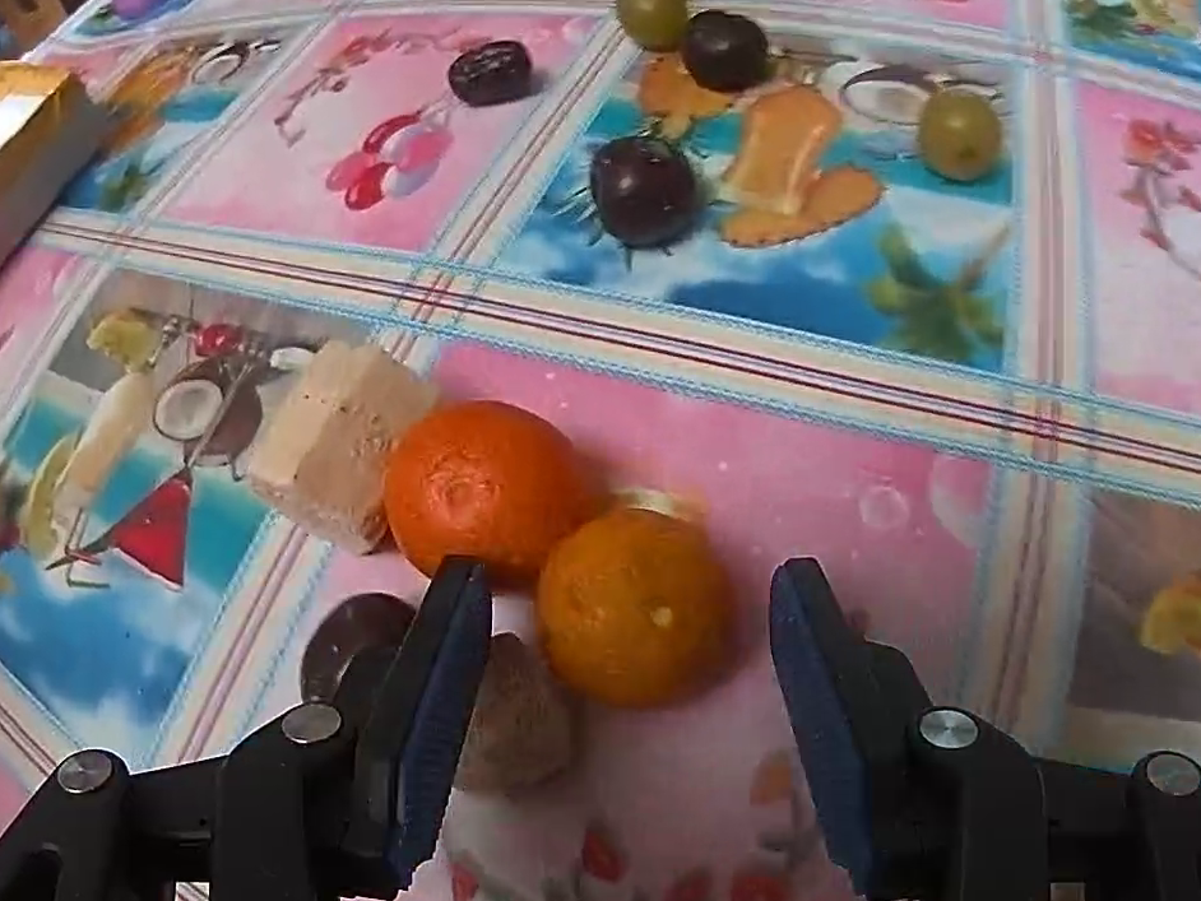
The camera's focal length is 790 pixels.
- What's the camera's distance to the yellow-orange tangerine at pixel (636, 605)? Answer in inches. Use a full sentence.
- The range from the camera to the yellow-orange tangerine at pixel (636, 605) is 4.4 in.
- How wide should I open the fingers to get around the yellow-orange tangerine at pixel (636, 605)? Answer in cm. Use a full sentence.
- From the image, the width of the yellow-orange tangerine at pixel (636, 605) is estimated at 3.1 cm.
